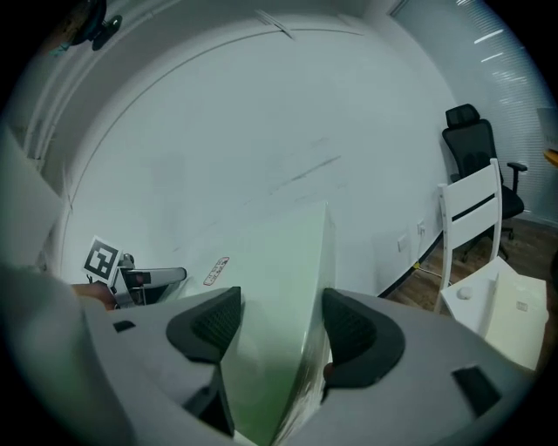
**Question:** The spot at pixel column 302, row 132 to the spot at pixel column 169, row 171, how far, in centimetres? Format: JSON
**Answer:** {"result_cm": 69.3}

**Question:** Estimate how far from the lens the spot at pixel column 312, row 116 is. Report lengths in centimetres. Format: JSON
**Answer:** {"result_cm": 55.4}

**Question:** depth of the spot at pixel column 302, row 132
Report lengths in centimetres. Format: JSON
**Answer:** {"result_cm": 56.6}

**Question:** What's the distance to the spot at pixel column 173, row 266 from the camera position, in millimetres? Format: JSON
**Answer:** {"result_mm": 611}

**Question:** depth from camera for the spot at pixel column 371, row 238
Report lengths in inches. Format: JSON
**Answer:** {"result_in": 27.5}

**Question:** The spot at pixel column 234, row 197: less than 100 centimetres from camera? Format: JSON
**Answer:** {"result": true}

